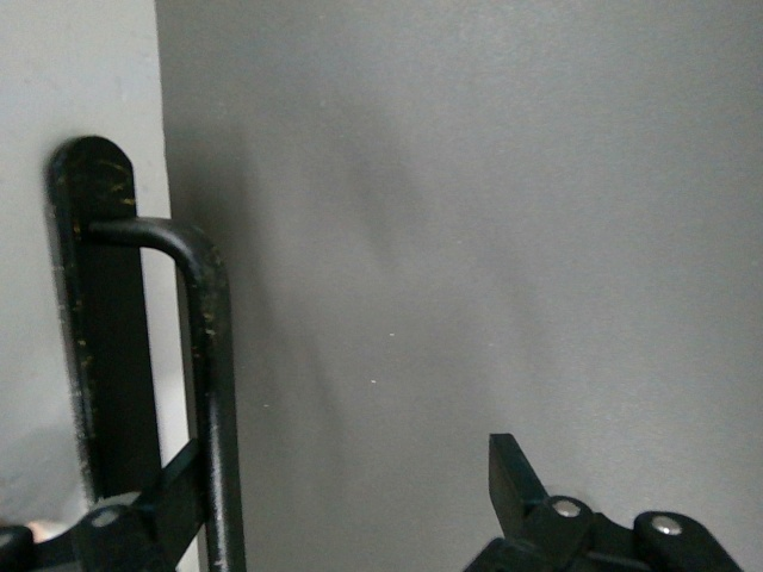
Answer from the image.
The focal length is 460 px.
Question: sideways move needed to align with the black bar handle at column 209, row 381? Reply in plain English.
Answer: 3.8 cm left to line up with the black bar handle at column 209, row 381.

